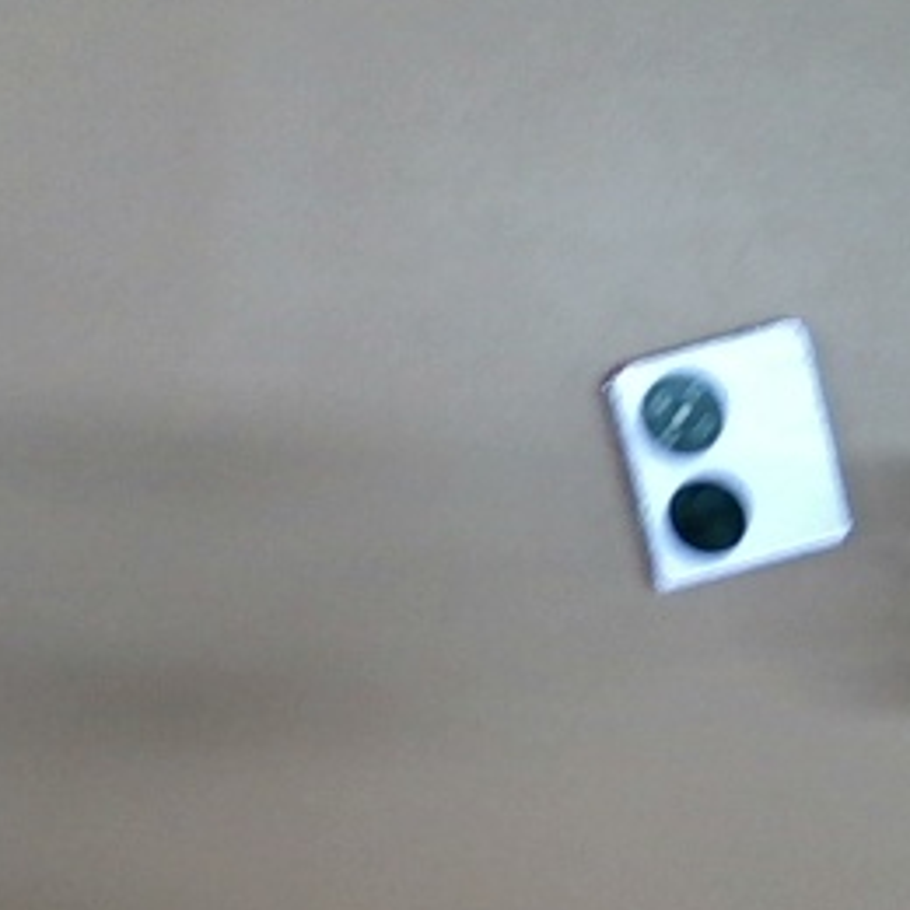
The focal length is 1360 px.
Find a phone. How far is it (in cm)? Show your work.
Pixel: (722, 453)
Edge pixels: (700, 340), (762, 570)
Size in pixels = sqrt((762 - 700)^2 + (570 - 340)^2) = 238 px
Actual size: about 9.0 cm
Depth = focal length * actual size / size in pixels = 1360 * 9.0 / 238 = 51.4 cm
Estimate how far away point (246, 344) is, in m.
0.51
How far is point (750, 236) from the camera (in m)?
0.50
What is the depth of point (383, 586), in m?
0.53
